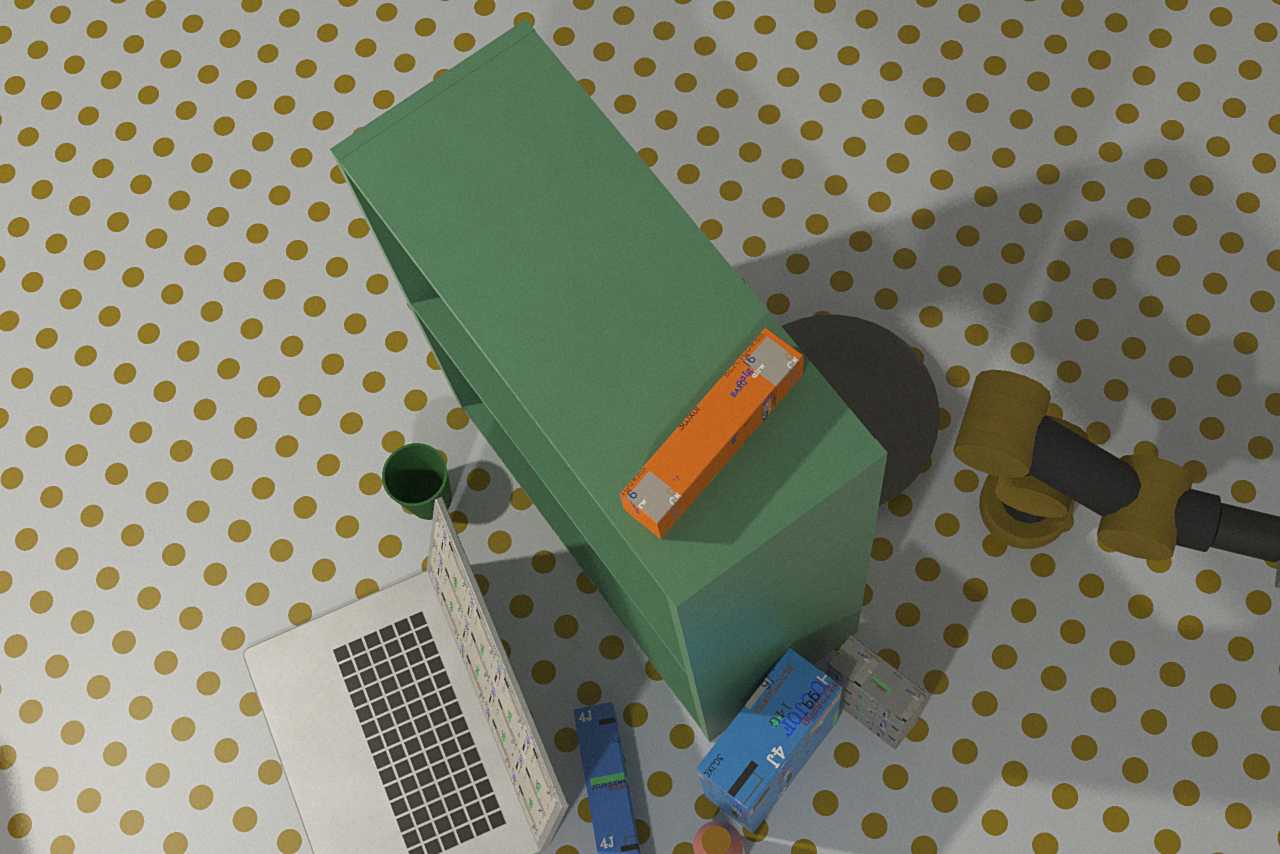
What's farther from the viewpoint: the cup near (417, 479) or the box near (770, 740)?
The cup
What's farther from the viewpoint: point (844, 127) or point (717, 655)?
Point (844, 127)
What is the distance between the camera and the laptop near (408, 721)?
About 201 centimetres
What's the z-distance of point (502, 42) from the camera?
About 157 centimetres
